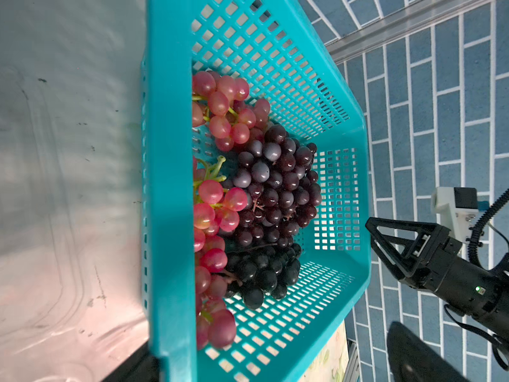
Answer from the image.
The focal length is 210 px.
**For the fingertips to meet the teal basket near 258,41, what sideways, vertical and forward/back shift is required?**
Move 2.1 cm left, 12.1 cm up and 15.7 cm forward.

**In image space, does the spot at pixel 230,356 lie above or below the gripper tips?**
The spot at pixel 230,356 appears below the gripper tips in the photo.

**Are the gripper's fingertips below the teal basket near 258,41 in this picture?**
Yes.

